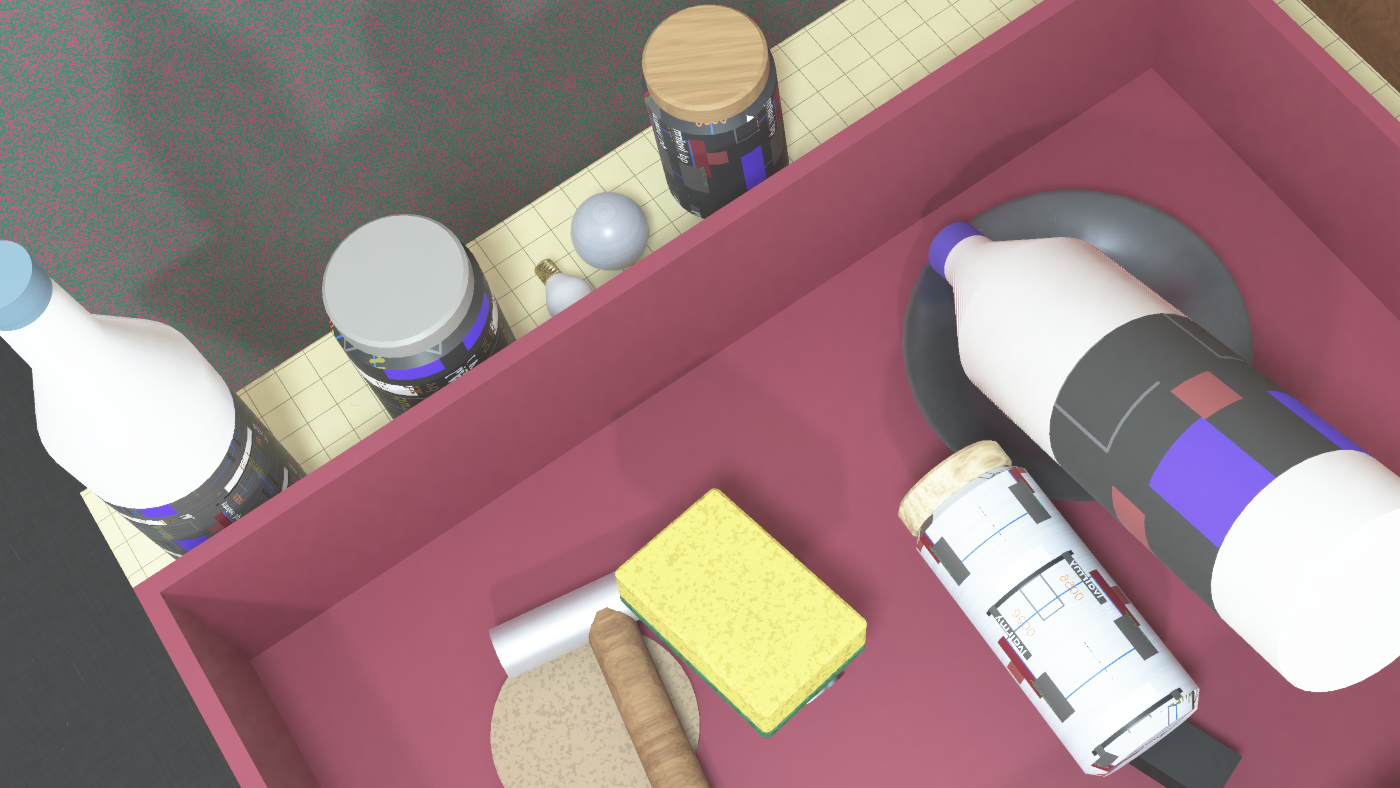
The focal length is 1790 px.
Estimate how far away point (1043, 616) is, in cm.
78.5
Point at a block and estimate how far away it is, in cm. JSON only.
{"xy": [1188, 760], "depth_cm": 81.6}
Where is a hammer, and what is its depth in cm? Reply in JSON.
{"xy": [619, 668], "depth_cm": 85.8}
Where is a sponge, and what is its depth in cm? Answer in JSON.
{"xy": [741, 611], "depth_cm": 78.9}
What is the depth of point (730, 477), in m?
0.922
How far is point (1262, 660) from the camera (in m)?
0.852
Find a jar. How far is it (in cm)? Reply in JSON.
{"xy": [411, 308], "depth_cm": 81.7}
